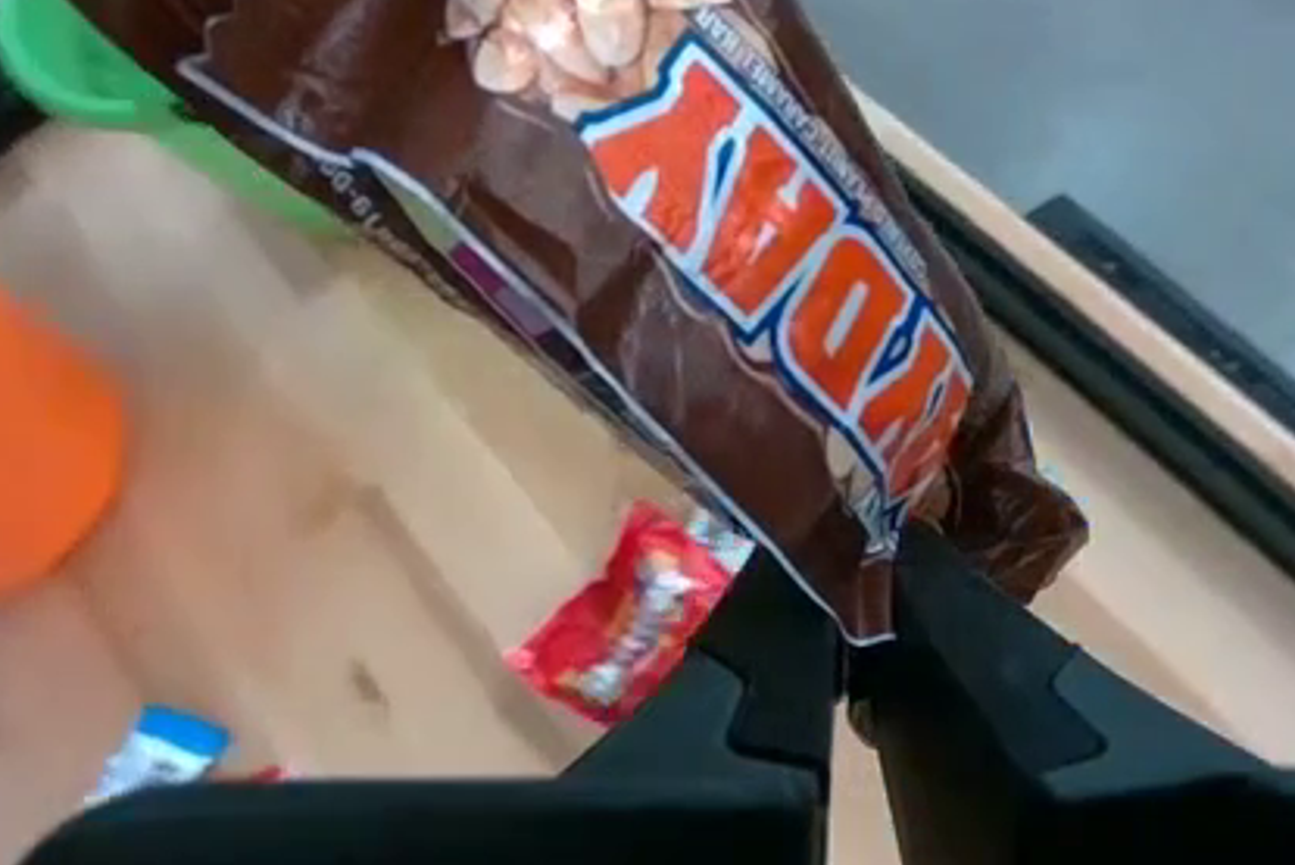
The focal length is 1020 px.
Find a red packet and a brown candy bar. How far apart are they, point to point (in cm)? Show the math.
Red packet: pixel (600, 657), depth: about 36.7 cm
Brown candy bar: pixel (516, 39), depth: about 6.4 cm
Gap across the image: about 12.4 cm
Depth gap = 36.7 - 6.4 = 30.3 cm
Total distance = sqrt(gap across the image^2 + depth gap^2) = sqrt(12.4^2 + 30.3^2) = 32.7 cm
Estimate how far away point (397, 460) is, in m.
0.424
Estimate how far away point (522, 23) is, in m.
0.064
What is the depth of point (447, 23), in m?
0.063
